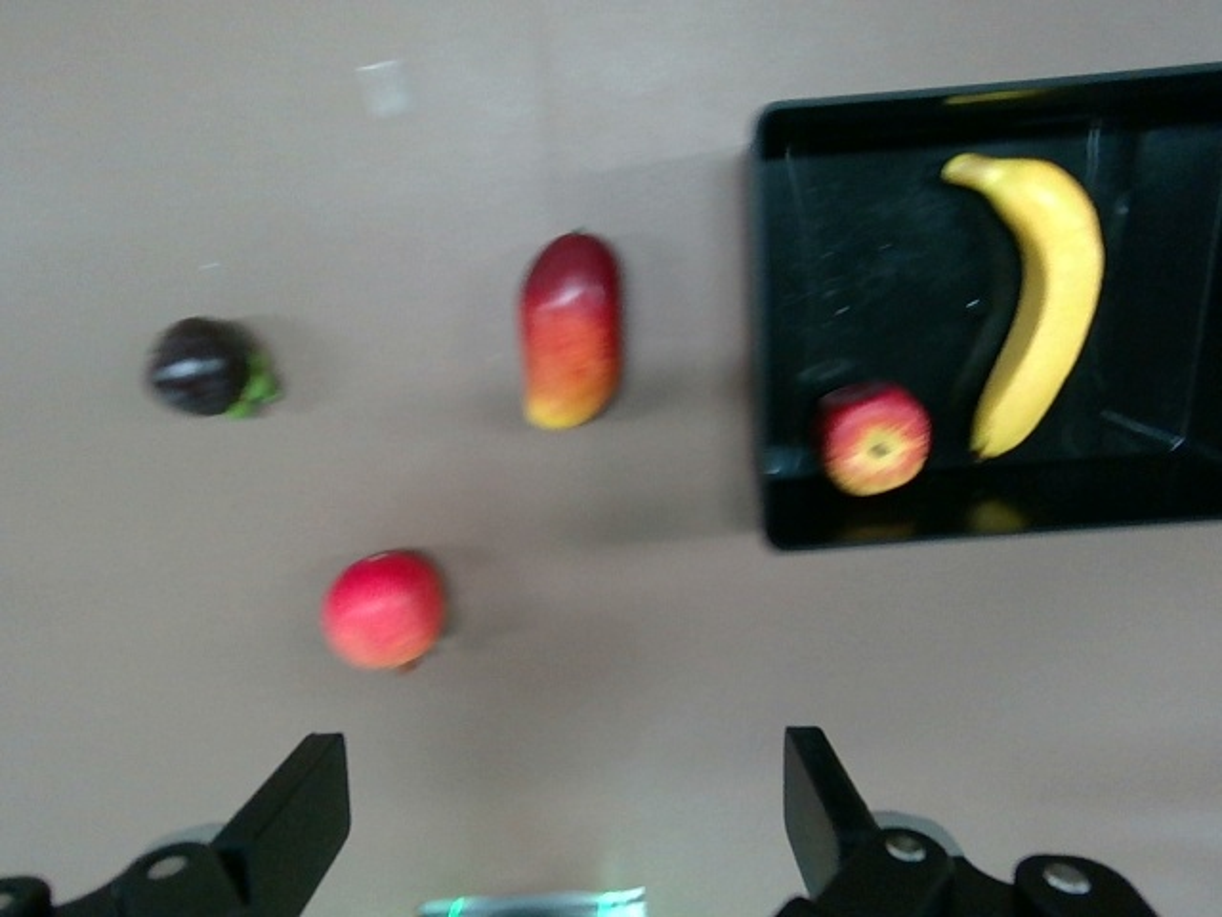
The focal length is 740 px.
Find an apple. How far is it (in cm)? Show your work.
Location: (875, 438)
Endpoints: (820, 440), (930, 440)
Apparent size = 930 - 820 = 110 px
Actual size ≈ 6.6 cm
Depth = focal length * actual size / apparent size = 740 * 6.6 / 110 = 44.4 cm
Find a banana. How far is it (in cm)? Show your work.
Location: (1041, 287)
Endpoints: (1017, 157), (1044, 415)
Apparent size = sqrt((1044 - 1017)^2 + (415 - 157)^2) = 259 px
Actual size ≈ 16.1 cm
Depth = focal length * actual size / apparent size = 740 * 16.1 / 259 = 46.0 cm
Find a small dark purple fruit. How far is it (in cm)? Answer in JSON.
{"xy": [205, 367], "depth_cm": 44.8}
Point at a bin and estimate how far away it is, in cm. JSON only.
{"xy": [799, 228], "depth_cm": 46.9}
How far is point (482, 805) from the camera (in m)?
0.62
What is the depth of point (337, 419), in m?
0.51
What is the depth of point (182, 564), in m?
0.55
